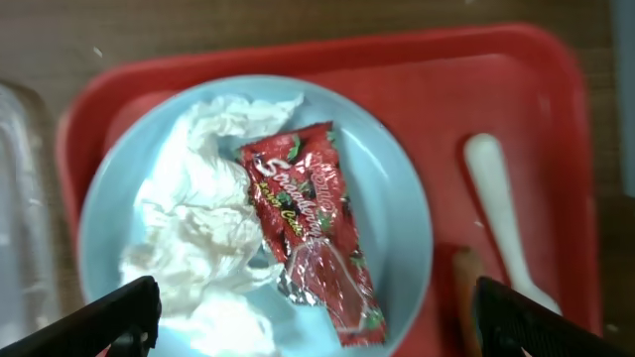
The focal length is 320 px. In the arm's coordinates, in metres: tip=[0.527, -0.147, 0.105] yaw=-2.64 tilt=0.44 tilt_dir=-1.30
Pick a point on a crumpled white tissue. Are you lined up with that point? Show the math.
Crumpled white tissue: pixel (198, 228)
Where the gripper would land: (299, 235)
Offset right in the picture ≈ -0.058 m
Offset up in the picture ≈ 0.002 m
Picture right, in the arm's axes = (cos(yaw), sin(yaw)) = (cos(-2.64), sin(-2.64)) = (-0.877, -0.481)
Picture up, in the arm's axes = (-sin(yaw), cos(yaw)) = (0.481, -0.877)
Move = offset right × picture right + offset up × picture up = -0.058 × (-0.877, -0.481) + 0.002 × (0.481, -0.877) = (0.052, 0.026) m
Goal = tip + move = (0.527, -0.147) + (0.052, 0.026) = (0.579, -0.121) m
Distance to move = √(0.052² + 0.026²) = 0.058 m
Lined up (within 0.02 m)? 0.058 ≥ 0.02, so no
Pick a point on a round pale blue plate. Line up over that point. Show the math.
Round pale blue plate: pixel (403, 198)
Where the gripper would land: (299, 235)
Offset right in the picture ≈ 0.063 m
Offset up in the picture ≈ 0.020 m
Picture right, in the arm's axes = (cos(yaw), sin(yaw)) = (cos(-2.64), sin(-2.64)) = (-0.877, -0.481)
Picture up, in the arm's axes = (-sin(yaw), cos(yaw)) = (0.481, -0.877)
Move = offset right × picture right + offset up × picture up = 0.063 × (-0.877, -0.481) + 0.020 × (0.481, -0.877) = (-0.046, -0.048) m
Goal = tip + move = (0.527, -0.147) + (-0.046, -0.048) = (0.481, -0.195) m
Distance to move = √((-0.046)² + (-0.048)²) = 0.066 m
Already lined up (within 0.02 m)? 0.066 ≥ 0.02, so no
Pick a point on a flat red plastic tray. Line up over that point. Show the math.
Flat red plastic tray: pixel (476, 84)
Where the gripper would land: (299, 235)
Offset right in the picture ≈ 0.113 m
Offset up in the picture ≈ 0.092 m
Picture right, in the arm's axes = (cos(yaw), sin(yaw)) = (cos(-2.64), sin(-2.64)) = (-0.877, -0.481)
Picture up, in the arm's axes = (-sin(yaw), cos(yaw)) = (0.481, -0.877)
Move = offset right × picture right + offset up × picture up = 0.113 × (-0.877, -0.481) + 0.092 × (0.481, -0.877) = (-0.055, -0.135) m
Goal = tip + move = (0.527, -0.147) + (-0.055, -0.135) = (0.472, -0.282) m
Distance to move = √((-0.055)² + (-0.135)²) = 0.146 m
Already lined up (within 0.02 m)? 0.146 ≥ 0.02, so no
